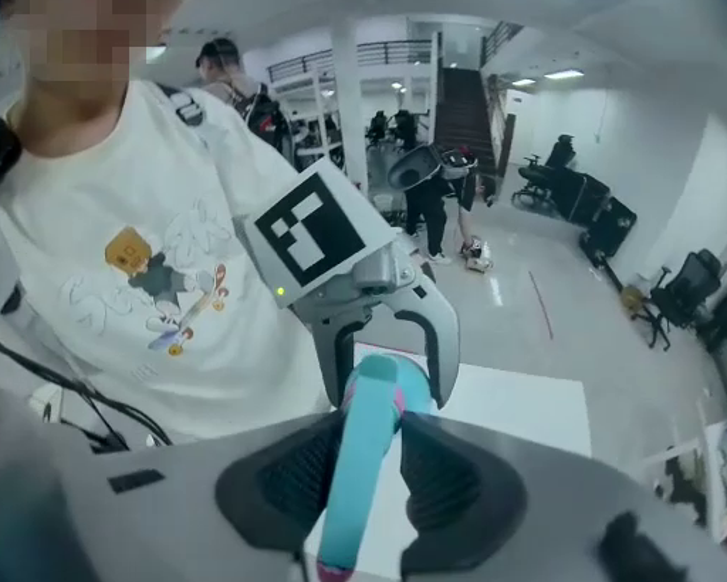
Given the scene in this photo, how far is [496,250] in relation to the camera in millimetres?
2320

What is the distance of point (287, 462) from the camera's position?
5.9 cm

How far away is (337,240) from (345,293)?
0.045m

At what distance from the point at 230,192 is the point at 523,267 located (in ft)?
8.904

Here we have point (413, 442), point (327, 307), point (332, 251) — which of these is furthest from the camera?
point (327, 307)

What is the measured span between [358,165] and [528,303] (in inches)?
98.28

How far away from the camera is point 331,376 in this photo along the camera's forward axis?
171 millimetres

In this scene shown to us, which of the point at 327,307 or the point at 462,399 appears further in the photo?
the point at 462,399

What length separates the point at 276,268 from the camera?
0.410ft

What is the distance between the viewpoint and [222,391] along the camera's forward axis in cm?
23.6

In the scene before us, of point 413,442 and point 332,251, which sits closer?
point 413,442

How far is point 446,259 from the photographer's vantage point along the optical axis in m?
2.162

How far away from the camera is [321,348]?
6.69 inches

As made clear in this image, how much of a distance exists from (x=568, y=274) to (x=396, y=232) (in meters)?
3.103

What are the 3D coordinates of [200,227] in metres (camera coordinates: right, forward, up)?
(-0.189, 0.215, 0.077)

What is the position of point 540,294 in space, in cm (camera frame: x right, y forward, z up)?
(179.3, 179.8, -0.3)

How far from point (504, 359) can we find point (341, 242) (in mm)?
1740

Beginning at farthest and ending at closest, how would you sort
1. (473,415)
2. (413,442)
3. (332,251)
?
(473,415)
(332,251)
(413,442)

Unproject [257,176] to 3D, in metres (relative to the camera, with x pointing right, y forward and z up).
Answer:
(-0.155, 0.283, 0.170)

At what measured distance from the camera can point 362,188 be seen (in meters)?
2.684

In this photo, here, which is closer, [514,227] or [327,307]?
[327,307]

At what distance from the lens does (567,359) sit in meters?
1.292

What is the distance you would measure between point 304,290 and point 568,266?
10.911ft
